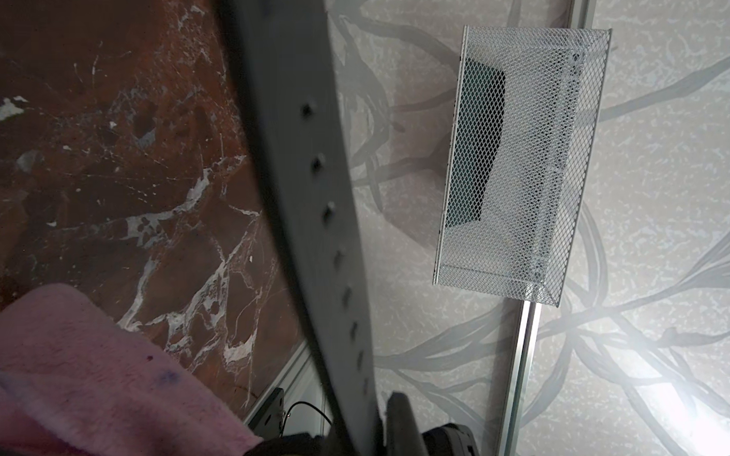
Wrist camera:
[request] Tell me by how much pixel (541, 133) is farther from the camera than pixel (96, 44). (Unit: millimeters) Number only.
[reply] 333
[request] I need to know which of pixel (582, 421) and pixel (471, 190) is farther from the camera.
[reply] pixel (582, 421)
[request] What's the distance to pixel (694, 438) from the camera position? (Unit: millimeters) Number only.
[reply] 591
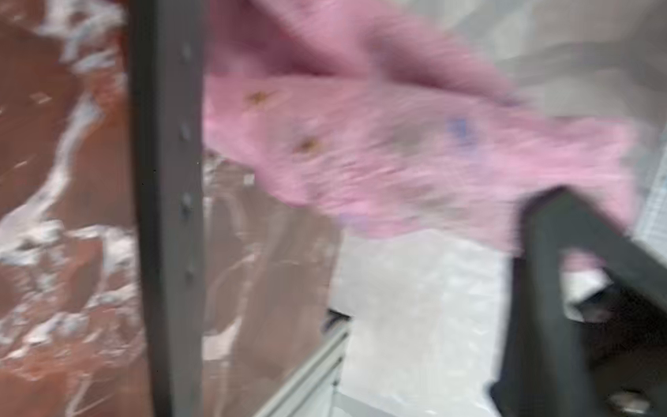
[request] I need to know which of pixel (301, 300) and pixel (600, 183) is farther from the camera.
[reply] pixel (301, 300)
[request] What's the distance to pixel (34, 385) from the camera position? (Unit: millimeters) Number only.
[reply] 175
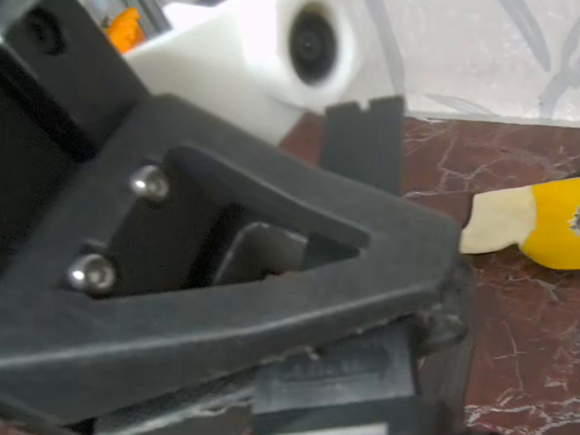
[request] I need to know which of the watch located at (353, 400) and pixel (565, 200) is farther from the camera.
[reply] pixel (565, 200)
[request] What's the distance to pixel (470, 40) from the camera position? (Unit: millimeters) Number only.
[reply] 591
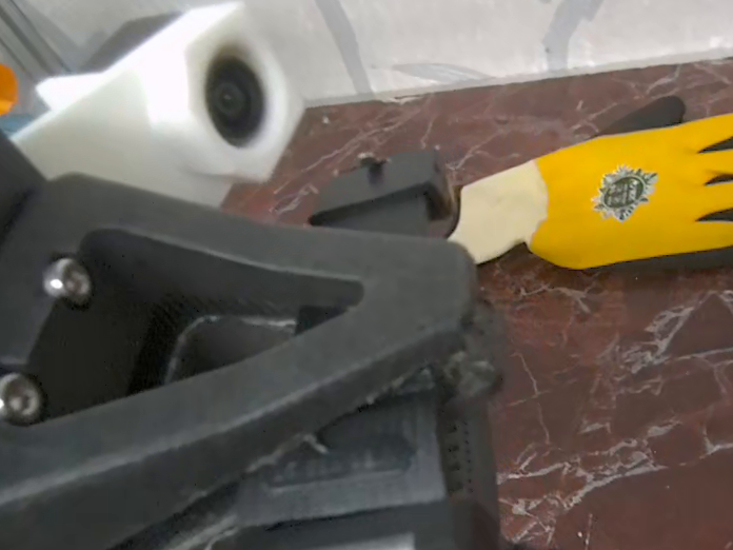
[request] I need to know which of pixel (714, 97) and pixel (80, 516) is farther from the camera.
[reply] pixel (714, 97)
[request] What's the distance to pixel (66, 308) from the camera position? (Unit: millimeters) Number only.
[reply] 115
